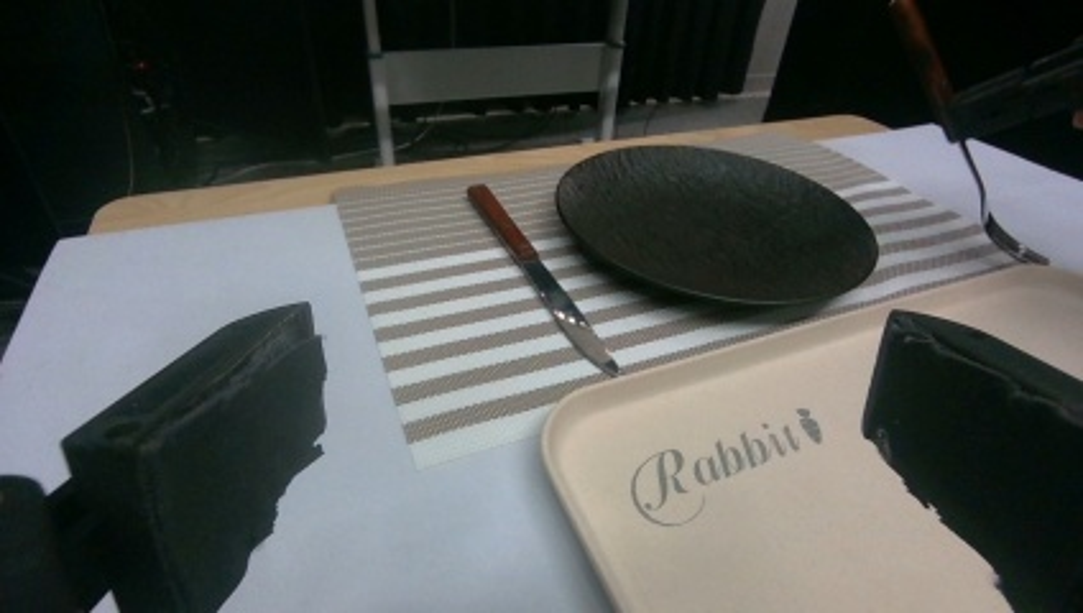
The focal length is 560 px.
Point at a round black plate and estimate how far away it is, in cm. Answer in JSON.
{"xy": [708, 223], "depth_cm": 38.7}
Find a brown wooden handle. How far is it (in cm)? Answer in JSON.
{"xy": [484, 197], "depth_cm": 39.6}
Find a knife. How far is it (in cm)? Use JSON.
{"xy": [575, 328], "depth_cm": 29.9}
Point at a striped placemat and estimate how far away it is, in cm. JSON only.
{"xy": [484, 363], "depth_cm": 27.6}
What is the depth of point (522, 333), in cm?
29.5
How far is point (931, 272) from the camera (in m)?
0.37
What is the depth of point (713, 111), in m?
2.52
